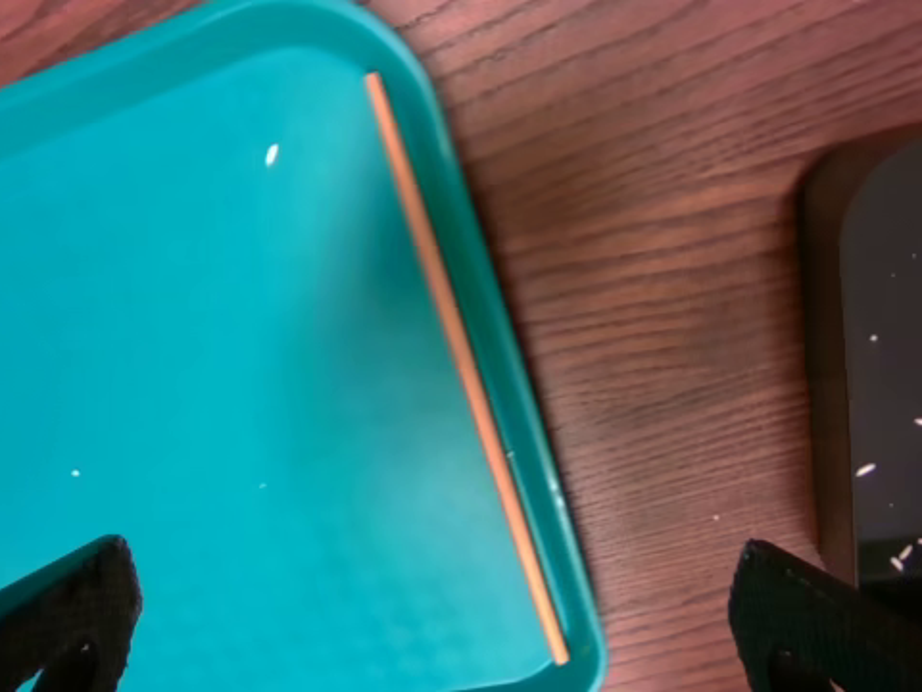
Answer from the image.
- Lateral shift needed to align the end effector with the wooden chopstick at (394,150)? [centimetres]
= left by 1.2
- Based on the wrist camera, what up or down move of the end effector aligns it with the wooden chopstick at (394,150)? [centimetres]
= up by 4.5
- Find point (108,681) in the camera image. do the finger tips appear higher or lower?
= higher
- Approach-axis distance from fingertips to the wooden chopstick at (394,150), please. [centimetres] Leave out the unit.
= 13.2
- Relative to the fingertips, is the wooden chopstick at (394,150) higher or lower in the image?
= higher
